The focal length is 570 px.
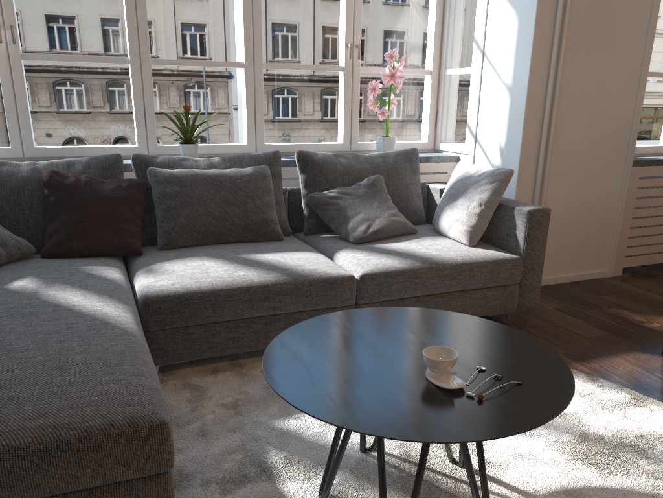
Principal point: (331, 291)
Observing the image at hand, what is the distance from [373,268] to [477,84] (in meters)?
1.81

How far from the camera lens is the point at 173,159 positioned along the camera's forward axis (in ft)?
10.1

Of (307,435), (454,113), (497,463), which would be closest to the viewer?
(497,463)

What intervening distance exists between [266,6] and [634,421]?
53.6 meters

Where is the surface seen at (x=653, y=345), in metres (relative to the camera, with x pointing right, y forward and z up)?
(1.64, 2.91, -0.27)

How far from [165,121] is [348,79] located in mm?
54200

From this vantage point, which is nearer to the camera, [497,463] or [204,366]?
[497,463]

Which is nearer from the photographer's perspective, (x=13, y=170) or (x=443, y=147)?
(x=13, y=170)

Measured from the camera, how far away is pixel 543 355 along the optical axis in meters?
1.64

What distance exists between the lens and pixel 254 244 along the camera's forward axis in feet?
9.87

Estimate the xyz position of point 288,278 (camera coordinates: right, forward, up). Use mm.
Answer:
(-191, 2537, 60)

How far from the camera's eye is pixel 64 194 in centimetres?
274

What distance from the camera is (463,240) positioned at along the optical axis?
10.1 feet

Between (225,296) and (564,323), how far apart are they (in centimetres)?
192

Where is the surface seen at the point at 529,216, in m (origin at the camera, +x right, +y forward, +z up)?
(1.01, 2.93, 0.39)

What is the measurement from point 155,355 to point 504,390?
1489 mm

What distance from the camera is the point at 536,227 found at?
2.96 meters

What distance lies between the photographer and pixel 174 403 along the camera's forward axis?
2.26m

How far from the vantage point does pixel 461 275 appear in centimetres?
284

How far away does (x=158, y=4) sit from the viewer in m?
50.9

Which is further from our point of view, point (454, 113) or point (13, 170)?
point (454, 113)

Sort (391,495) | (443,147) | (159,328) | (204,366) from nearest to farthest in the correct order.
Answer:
(391,495) < (159,328) < (204,366) < (443,147)

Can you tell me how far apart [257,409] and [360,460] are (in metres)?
0.51
